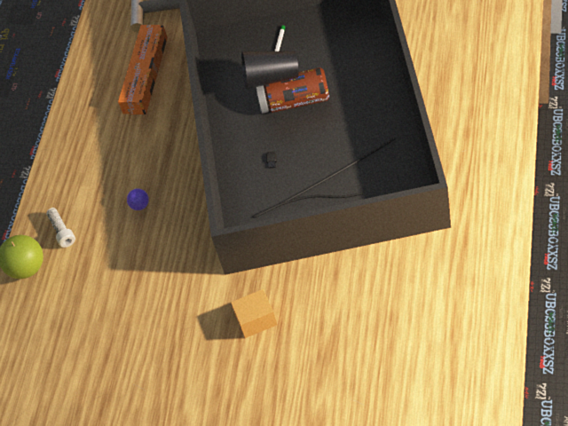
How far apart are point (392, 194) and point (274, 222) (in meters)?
0.201

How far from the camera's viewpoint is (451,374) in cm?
202.5

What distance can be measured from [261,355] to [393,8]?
27.55 inches

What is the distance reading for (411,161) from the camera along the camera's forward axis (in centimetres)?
227.5

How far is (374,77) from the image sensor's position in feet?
7.874

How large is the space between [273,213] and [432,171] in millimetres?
292

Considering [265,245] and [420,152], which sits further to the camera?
[420,152]

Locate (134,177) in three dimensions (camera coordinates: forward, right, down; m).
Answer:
(2.353, -0.278, -0.065)

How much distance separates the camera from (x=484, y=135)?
228.7cm

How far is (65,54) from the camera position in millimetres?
3807

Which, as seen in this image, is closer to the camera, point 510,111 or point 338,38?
point 510,111

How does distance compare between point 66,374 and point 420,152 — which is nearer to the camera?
point 66,374

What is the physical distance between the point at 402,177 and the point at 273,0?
49.2 cm

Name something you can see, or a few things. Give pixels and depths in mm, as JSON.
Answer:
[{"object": "jar", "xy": [294, 91], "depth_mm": 2338}, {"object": "bolt", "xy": [60, 229], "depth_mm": 2279}]

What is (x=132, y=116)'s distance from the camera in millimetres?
2441

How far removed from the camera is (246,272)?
219.6 cm

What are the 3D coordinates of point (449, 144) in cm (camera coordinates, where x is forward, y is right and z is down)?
(228.7, 29.9, -12.4)

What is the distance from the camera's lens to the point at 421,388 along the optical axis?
2.018 meters
